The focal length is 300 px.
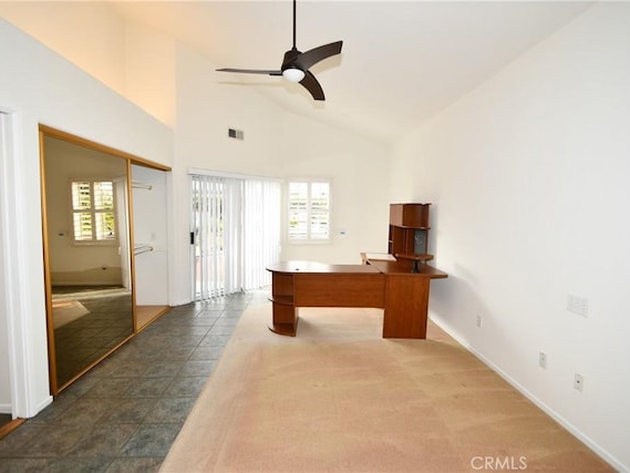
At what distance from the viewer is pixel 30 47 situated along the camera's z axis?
2160 millimetres

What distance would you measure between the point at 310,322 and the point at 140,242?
287cm

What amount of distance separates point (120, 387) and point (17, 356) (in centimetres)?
81

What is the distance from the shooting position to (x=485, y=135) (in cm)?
307

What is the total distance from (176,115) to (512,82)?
437 centimetres

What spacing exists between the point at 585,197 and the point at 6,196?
399cm

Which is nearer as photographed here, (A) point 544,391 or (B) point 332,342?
(A) point 544,391

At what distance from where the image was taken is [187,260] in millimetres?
4895

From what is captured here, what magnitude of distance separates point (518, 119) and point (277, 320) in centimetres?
348

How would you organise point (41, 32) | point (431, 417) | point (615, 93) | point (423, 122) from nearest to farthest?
point (615, 93) < point (431, 417) < point (41, 32) < point (423, 122)

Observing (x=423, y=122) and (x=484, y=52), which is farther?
(x=423, y=122)

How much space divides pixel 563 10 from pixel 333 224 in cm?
508

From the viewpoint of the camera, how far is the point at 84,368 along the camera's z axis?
112 inches

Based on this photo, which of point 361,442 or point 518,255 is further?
point 518,255

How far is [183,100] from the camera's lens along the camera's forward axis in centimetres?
463

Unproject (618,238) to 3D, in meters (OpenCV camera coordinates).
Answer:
(1.85, 0.01, 1.80)

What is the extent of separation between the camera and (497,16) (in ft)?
6.99

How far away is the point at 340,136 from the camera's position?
6659mm

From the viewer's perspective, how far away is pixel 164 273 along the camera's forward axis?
15.6ft

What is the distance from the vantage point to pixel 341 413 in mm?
2293

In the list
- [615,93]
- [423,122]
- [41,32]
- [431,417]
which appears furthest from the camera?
[423,122]

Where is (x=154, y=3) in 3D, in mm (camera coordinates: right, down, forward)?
(-1967, -2850, 3623)

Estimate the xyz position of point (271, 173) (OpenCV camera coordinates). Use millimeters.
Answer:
(-906, -1326, 6205)
